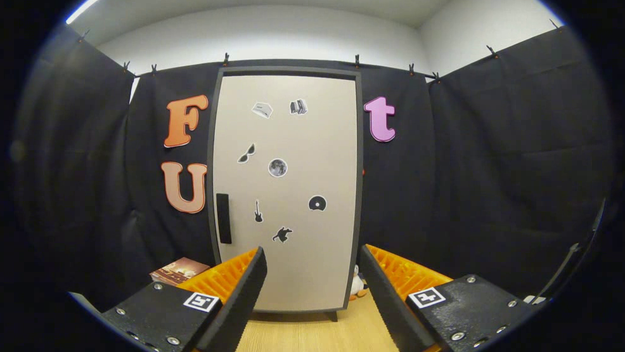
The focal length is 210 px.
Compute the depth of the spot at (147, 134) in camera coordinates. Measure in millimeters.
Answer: 841 millimeters
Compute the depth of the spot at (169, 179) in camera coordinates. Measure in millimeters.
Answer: 871 millimeters
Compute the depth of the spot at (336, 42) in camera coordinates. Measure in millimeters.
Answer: 1098 millimeters
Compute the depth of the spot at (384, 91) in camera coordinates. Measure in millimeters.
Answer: 1040 millimeters
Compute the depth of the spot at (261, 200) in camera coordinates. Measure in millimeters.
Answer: 387 millimeters
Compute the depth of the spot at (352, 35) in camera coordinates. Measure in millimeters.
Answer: 1115 millimeters
